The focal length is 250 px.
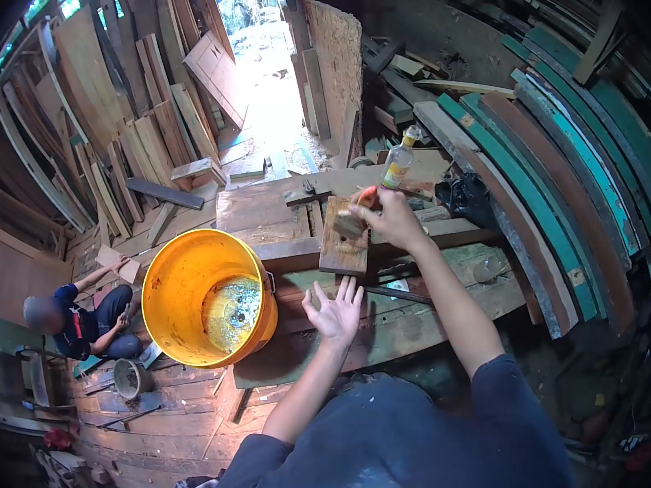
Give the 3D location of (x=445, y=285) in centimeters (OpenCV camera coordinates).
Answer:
(17.8, 6.1, 34.0)

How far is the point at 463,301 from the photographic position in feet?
1.064

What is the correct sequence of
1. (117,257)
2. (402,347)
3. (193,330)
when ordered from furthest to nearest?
(117,257) → (402,347) → (193,330)

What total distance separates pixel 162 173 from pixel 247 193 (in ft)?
4.324

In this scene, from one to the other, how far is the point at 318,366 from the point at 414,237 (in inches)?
11.05

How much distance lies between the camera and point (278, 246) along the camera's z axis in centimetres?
60.0

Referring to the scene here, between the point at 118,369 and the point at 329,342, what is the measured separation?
1900mm

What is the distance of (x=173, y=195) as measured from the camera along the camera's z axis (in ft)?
5.557

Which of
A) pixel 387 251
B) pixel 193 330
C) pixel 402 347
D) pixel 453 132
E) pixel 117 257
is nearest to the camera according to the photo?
pixel 193 330

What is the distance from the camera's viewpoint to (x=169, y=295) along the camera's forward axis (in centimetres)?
48.1

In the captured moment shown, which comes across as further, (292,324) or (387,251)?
(387,251)

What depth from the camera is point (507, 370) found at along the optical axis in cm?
24.0

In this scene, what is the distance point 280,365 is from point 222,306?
0.226m

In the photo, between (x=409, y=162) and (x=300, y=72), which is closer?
(x=409, y=162)

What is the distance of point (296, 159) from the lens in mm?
1781

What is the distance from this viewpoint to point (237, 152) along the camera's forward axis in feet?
6.338

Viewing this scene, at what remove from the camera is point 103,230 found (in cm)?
156.5

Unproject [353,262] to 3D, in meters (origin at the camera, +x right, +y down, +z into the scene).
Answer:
(0.061, 0.040, 0.552)

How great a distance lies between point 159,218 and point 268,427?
185.4cm

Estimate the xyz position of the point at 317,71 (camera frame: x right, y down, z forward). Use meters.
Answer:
(-0.053, -1.104, 1.321)

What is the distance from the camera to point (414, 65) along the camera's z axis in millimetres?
1277

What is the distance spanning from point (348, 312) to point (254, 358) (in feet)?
0.966

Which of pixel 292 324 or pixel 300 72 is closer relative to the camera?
pixel 292 324
